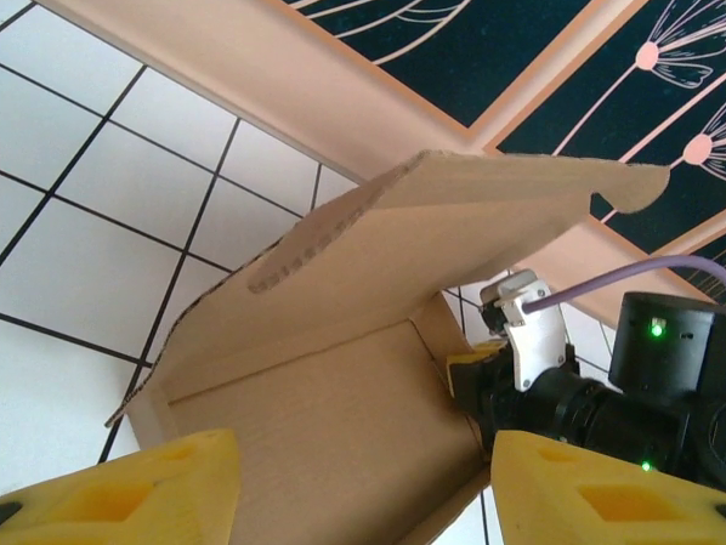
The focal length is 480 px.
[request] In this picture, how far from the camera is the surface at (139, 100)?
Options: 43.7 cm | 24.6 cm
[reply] 43.7 cm
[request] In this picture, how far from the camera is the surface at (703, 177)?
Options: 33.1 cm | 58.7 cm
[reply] 58.7 cm
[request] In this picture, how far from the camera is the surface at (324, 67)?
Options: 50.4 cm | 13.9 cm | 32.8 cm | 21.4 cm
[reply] 50.4 cm
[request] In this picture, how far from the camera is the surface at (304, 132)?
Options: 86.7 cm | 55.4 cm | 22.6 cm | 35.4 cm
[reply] 55.4 cm
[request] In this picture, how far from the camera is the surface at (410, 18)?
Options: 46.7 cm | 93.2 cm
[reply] 46.7 cm
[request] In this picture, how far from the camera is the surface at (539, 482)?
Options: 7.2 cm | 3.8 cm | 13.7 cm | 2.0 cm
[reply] 7.2 cm
